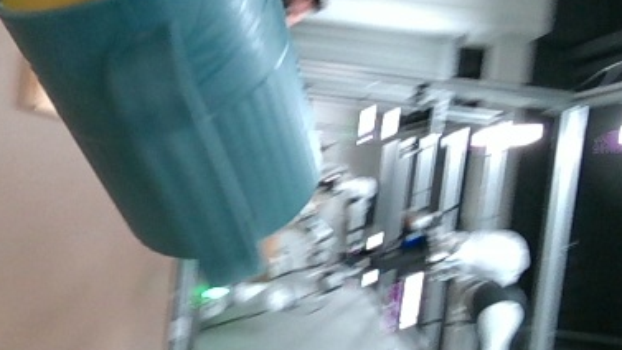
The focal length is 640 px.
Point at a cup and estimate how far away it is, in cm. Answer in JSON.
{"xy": [165, 91], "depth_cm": 16.9}
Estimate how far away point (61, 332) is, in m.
0.91
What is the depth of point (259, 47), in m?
0.18
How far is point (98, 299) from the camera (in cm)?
110.8
